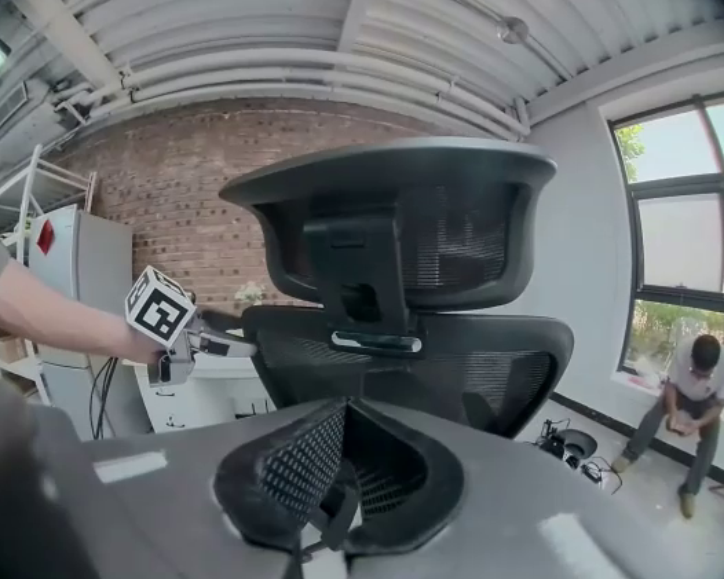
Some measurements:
distance camera to the surface at (205, 200):
115.8 cm
distance camera to the surface at (244, 290):
117.8 cm
distance camera to the surface at (269, 147):
125.7 cm
distance camera to the surface at (236, 363):
79.9 cm
distance camera to the surface at (465, 134):
172.9 cm
distance camera to the surface at (205, 266):
119.4 cm
depth to the surface at (351, 109):
140.8 cm
